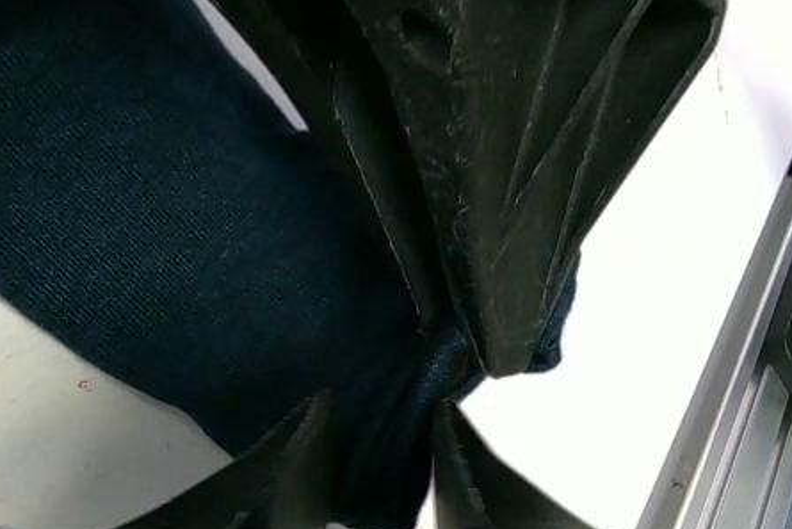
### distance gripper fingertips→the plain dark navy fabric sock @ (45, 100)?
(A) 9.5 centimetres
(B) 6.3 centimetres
(A) 9.5 centimetres

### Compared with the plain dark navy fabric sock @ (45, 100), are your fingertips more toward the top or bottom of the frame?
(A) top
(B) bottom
(B) bottom

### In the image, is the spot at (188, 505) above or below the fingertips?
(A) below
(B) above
(A) below

